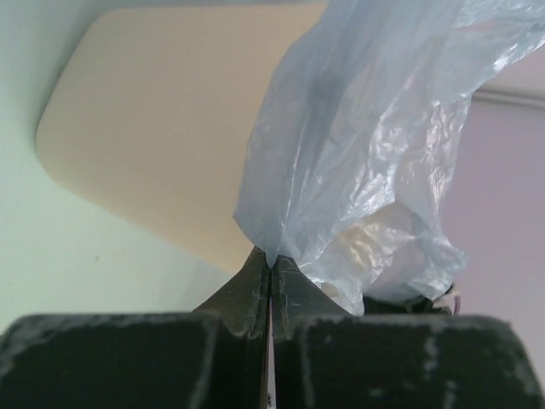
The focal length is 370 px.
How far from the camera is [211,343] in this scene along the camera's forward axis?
0.114ft

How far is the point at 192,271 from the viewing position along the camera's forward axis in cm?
57.0

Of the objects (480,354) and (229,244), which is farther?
(229,244)

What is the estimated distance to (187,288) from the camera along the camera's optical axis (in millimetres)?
570

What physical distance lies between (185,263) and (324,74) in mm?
466

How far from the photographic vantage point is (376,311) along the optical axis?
1.264ft

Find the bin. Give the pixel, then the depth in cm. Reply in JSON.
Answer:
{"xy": [159, 144], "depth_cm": 23.9}

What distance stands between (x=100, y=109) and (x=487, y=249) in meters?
0.799

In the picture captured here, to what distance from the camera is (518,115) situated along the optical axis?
82.7 cm

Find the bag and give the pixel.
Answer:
(356, 144)

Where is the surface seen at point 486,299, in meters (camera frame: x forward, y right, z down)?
(0.757, 0.448, 0.199)

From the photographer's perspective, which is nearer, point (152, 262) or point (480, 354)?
point (480, 354)

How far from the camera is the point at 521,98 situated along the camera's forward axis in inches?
32.22

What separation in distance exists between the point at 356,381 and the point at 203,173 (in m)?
0.199

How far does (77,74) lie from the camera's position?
29.4cm

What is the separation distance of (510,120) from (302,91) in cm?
89.8

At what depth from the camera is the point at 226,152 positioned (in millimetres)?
214

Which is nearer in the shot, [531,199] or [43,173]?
[43,173]

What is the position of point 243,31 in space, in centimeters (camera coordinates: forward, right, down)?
(23.5, -1.9, -11.1)
